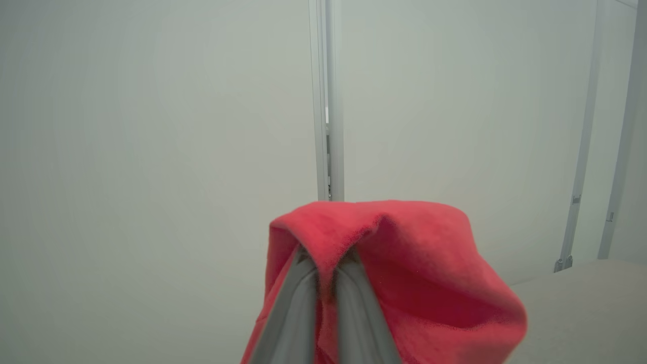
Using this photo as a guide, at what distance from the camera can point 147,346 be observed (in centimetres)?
59.3

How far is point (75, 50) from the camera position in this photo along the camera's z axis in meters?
0.448

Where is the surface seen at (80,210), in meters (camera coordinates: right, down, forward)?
(-0.505, 0.017, 0.500)

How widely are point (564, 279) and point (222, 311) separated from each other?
84.7 centimetres

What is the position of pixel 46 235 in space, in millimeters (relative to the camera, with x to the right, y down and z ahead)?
(-572, 69, 489)

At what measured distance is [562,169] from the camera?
86.5 cm

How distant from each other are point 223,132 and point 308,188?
0.238 m

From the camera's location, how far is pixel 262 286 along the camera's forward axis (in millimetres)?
655

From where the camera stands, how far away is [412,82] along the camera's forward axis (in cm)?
64.8

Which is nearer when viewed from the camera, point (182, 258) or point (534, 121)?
point (182, 258)

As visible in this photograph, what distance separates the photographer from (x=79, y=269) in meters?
0.519

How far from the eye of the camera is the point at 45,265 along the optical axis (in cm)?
49.8

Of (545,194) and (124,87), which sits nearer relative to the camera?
(124,87)

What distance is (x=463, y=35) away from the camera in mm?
655

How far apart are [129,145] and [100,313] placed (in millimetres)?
388

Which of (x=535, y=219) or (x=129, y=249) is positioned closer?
(x=129, y=249)

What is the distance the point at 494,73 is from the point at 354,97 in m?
0.439
